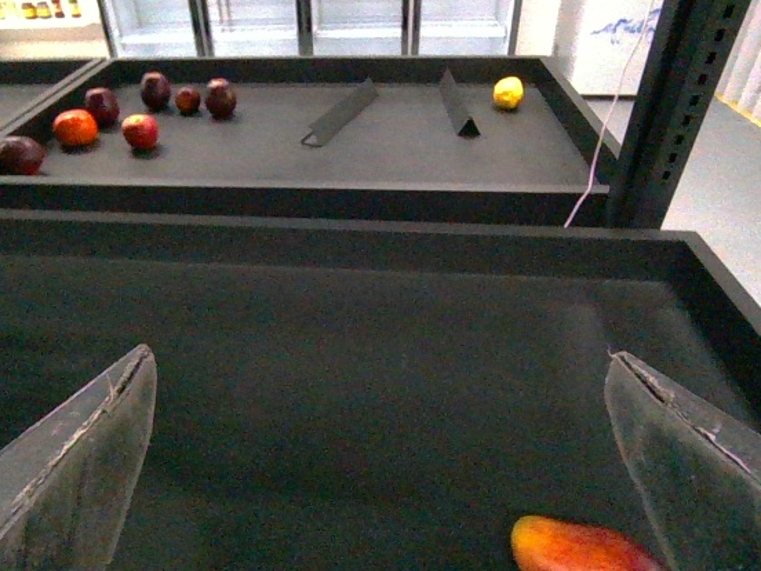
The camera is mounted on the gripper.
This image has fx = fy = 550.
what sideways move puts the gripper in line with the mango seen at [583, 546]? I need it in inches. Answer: Around 7.4 inches right.
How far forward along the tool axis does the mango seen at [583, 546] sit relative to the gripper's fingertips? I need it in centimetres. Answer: 17.9 centimetres forward.
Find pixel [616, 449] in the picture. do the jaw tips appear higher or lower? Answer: In the picture, the jaw tips appear higher than pixel [616, 449].
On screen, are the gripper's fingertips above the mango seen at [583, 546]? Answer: Yes.
